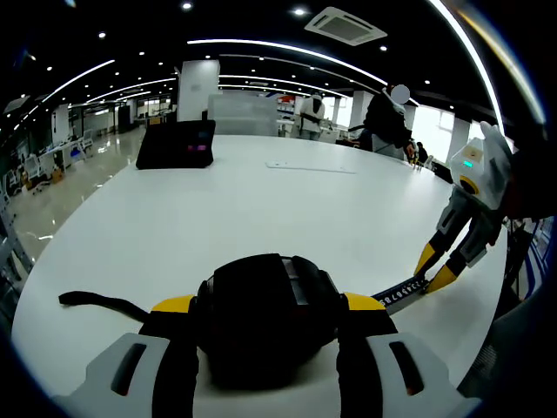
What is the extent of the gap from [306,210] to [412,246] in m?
0.210

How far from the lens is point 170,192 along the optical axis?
0.325m

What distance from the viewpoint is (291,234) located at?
25.5cm

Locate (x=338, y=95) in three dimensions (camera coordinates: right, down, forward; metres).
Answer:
(2.346, -4.190, 5.362)

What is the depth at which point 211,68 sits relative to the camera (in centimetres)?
359.0

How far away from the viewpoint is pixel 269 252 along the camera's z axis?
0.222m

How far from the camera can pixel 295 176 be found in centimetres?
47.6

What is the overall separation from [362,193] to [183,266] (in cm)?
42.9

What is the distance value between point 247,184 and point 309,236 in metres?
0.196

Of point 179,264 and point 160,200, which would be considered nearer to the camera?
point 179,264

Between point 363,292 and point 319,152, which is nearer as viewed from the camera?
point 363,292

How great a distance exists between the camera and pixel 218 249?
0.698 ft

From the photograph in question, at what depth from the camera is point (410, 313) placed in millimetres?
142

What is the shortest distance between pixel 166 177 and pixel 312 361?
1.495ft

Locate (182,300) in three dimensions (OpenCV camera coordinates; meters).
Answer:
(-0.051, 0.050, 0.086)

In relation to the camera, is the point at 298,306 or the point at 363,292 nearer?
the point at 298,306

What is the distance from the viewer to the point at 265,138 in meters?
1.016

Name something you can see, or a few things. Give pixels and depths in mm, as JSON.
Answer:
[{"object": "round black tape-measure case", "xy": [265, 322], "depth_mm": 68}]
